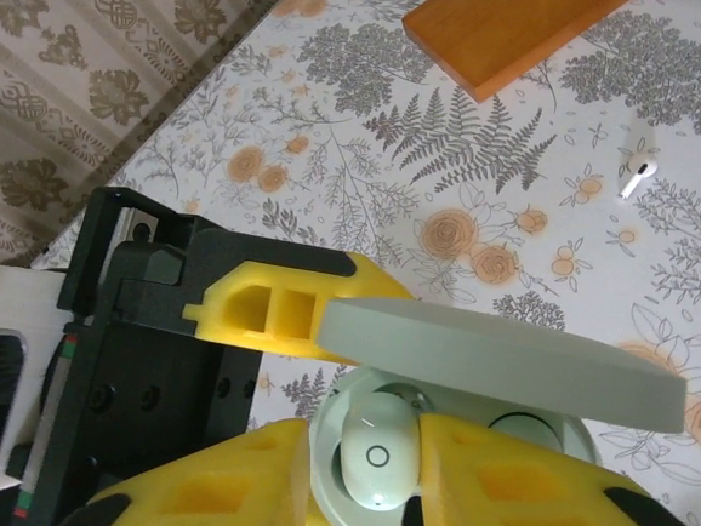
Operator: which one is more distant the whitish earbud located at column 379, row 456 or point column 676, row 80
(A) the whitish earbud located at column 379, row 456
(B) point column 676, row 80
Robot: B
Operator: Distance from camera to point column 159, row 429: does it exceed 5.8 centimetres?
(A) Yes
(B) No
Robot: A
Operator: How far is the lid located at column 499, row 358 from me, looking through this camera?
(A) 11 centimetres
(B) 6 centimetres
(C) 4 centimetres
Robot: B
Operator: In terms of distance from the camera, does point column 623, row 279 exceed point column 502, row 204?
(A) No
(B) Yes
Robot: A
